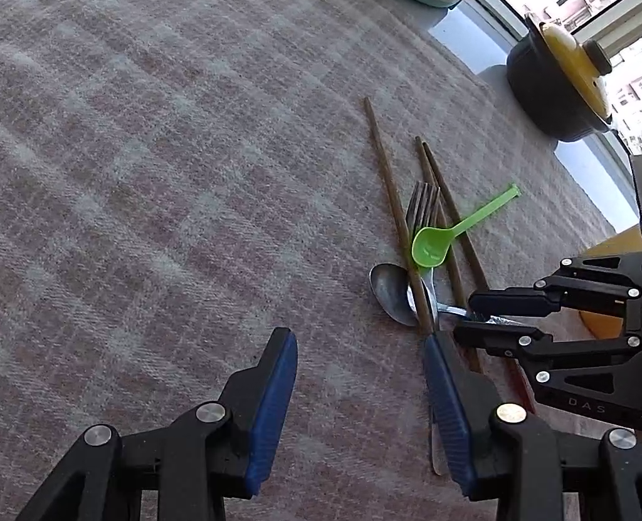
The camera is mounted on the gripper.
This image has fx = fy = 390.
between point (548, 355) and point (540, 191) which is further from camera
Answer: point (540, 191)
Next, the distance between point (84, 9) and point (498, 18). Report lengths in centimeters. Number only.
Answer: 55.4
How far from the camera would you say point (461, 116) is? Report lengths in centimeters. Number only.
Answer: 31.0
Guess how far point (84, 9) is from the lens. Report lengths in centimeters. Number only.
Answer: 17.1
I'd like the distance from the camera to point (498, 18). Report lengths in centimeters. Number only.
Answer: 46.0
Checking: how far is point (461, 116) from point (540, 191)? Report lengths in centimeters. Number only.
Answer: 11.8
Find the depth of point (306, 60). Report lengths in centimeters. Number only.
Answer: 24.3
